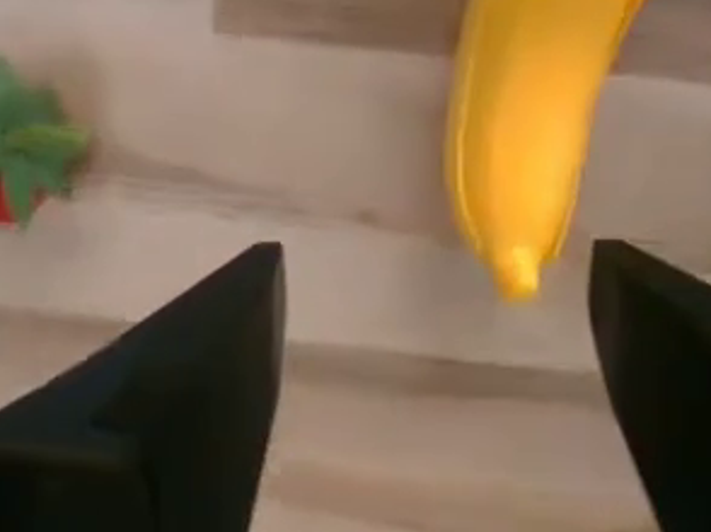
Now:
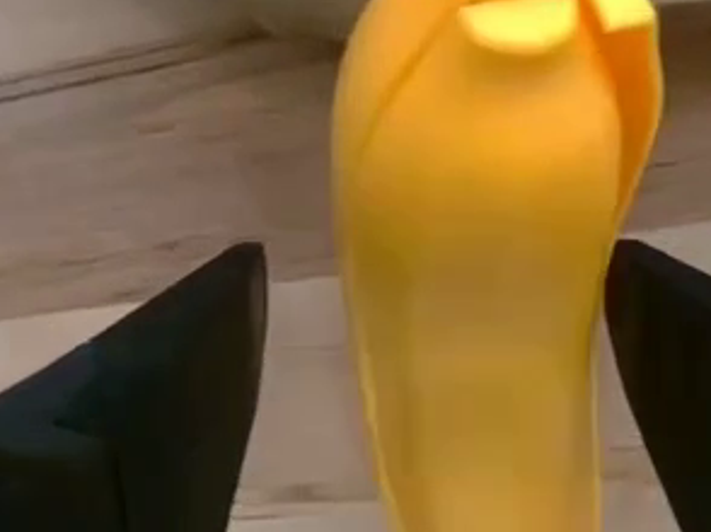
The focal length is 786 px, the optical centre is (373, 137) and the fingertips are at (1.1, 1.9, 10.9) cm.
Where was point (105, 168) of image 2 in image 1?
out of view
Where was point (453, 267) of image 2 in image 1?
out of view
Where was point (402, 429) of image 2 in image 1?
[484, 108]
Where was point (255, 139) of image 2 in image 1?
out of view
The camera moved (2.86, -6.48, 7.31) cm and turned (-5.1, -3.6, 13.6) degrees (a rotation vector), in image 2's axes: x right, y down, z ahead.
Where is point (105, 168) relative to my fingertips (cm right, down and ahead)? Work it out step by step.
Same point in image 1: out of view, so can't triangulate
Depth ≈ 11.4 cm
Right of the camera = (x − centre x) × depth ÷ focal length = (105 − 373) × 11.4 ÷ 786 = -3.9 cm
Down from the camera = (y − centre y) × depth ÷ focal length = (168 − 137) × 11.4 ÷ 786 = 0.4 cm
From the fingertips = (right, down, depth) − fingertips = (-3.9, 0.4, 11.4) − (1.1, 1.9, 10.9) = (-5.0, -1.5, 0.5) cm
Between the fingers? maybe
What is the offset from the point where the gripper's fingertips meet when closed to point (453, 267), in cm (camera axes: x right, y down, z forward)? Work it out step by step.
Same point in image 1: out of view, so can't triangulate
Depth ≈ 8.4 cm
Right of the camera = (x − centre x) × depth ÷ focal length = (453 − 373) × 8.4 ÷ 786 = 0.9 cm
Down from the camera = (y − centre y) × depth ÷ focal length = (267 − 137) × 8.4 ÷ 786 = 1.4 cm
From the fingertips = (right, down, depth) − fingertips = (0.9, 1.4, 8.4) − (1.1, 1.9, 10.9) = (-0.2, -0.5, -2.5) cm
Between the fingers? maybe
